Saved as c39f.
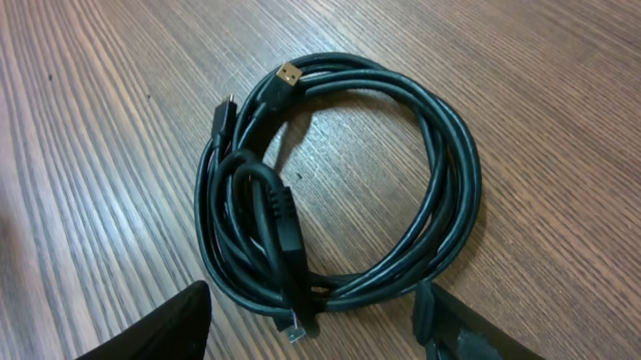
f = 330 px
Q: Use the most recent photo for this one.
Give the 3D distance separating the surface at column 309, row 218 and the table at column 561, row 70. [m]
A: ~0.163m.
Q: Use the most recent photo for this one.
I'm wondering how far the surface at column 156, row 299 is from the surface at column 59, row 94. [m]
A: ~0.189m.
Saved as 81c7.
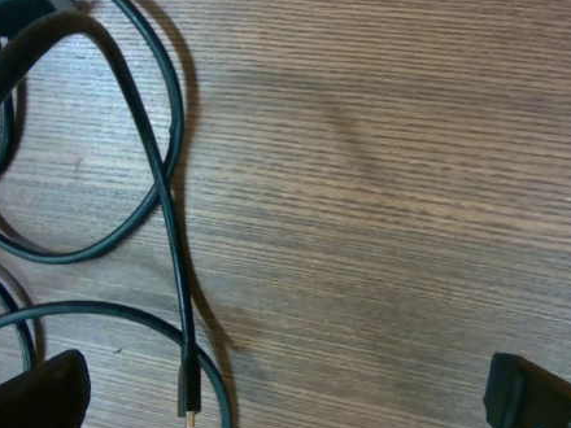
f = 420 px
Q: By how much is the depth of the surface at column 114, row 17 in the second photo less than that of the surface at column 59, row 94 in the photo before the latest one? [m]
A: 0.064m.
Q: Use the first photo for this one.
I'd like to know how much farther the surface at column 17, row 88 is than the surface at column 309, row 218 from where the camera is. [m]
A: ~0.085m.
